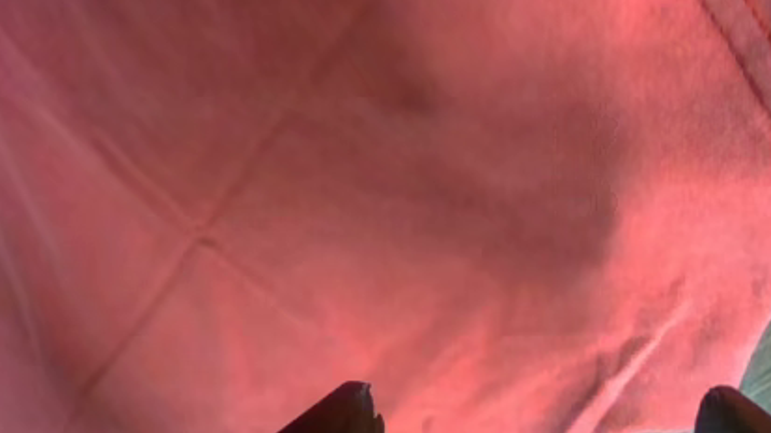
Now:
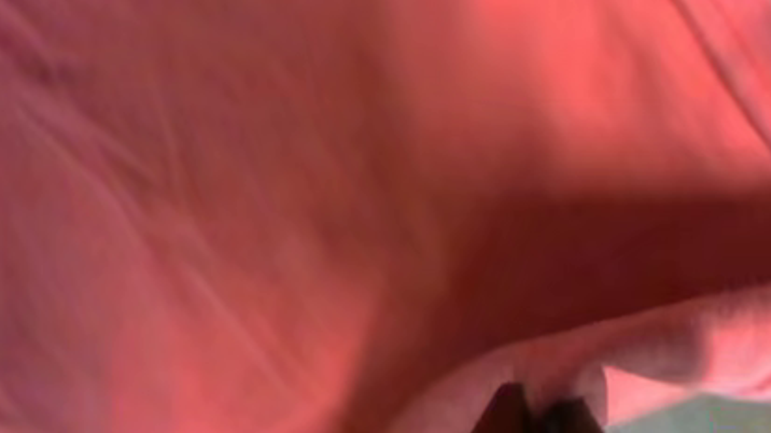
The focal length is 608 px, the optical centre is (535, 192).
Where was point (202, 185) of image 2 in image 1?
[62, 64]
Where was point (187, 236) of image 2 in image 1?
[68, 122]
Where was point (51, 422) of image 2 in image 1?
[24, 331]
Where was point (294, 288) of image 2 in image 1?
[173, 160]
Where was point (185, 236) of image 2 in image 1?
[67, 122]
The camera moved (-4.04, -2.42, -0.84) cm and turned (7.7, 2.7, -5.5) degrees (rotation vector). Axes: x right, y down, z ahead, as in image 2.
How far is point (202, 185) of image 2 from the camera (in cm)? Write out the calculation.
In image 1: (62, 64)
Lens distortion: small
Corrected for the turn = (62, 64) rotated by (-7.7, -2.7, 5.5) degrees = (38, 98)
Parallax in x = 38 - 202 = -164 px
Pixels from centre = 38 - 535 = -497 px
Depth = (focal length × move right - pixels from centre × move ahead) / parallax = (608 × (-4.04) - (-497) × (-0.84)) / (-164) = (-2456.32 - 417.48) / (-164) = -2873.8 / (-164) = 17.5 cm
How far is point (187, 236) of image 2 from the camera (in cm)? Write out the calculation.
In image 1: (68, 122)
Lens distortion: small
Corrected for the turn = (68, 122) rotated by (-7.7, -2.7, 5.5) degrees = (32, 156)
Parallax in x = 32 - 187 = -155 px
Pixels from centre = 32 - 535 = -503 px
Depth = (focal length × move right - pixels from centre × move ahead) / parallax = (608 × (-4.04) - (-503) × (-0.84)) / (-155) = (-2456.32 - 422.52) / (-155) = -2878.84 / (-155) = 18.6 cm
